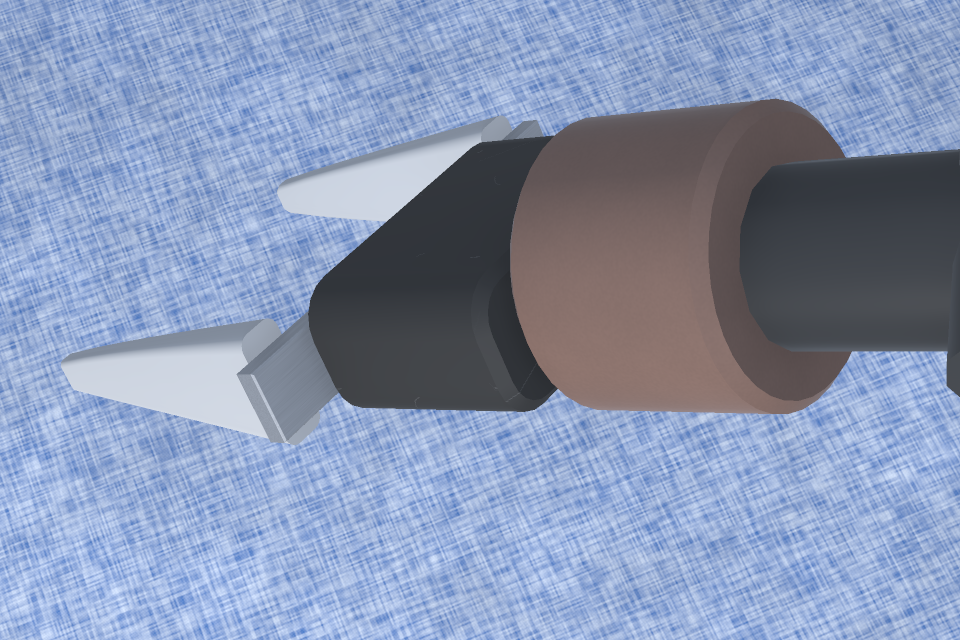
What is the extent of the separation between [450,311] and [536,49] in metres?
0.523

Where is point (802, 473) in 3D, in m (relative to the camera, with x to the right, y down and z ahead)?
(0.140, 0.066, 0.887)

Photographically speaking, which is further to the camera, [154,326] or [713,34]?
[713,34]

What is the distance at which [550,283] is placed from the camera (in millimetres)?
453

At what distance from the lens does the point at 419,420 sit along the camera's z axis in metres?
0.894

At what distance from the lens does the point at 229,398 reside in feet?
1.662

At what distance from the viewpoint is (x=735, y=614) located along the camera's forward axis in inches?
33.91

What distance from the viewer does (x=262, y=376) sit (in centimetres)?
48.6

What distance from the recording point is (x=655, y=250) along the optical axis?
17.03 inches

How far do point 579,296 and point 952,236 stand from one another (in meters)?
0.085

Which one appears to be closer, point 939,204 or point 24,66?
point 939,204

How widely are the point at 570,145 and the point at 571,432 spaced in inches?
17.29

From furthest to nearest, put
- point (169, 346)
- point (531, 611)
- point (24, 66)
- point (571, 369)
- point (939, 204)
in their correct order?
point (24, 66)
point (531, 611)
point (169, 346)
point (571, 369)
point (939, 204)

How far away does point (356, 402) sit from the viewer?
0.501 m

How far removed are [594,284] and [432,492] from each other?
0.447m

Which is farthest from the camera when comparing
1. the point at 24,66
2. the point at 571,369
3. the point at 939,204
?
the point at 24,66

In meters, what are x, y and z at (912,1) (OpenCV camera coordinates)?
(0.208, -0.153, 0.982)

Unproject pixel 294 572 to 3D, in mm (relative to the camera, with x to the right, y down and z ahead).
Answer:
(-79, 107, 866)

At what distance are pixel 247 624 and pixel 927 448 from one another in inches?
11.93

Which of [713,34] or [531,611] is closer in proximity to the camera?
[531,611]

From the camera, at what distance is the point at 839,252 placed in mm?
419

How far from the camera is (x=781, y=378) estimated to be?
44.6 centimetres

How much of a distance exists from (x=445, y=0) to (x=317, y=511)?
0.262 m
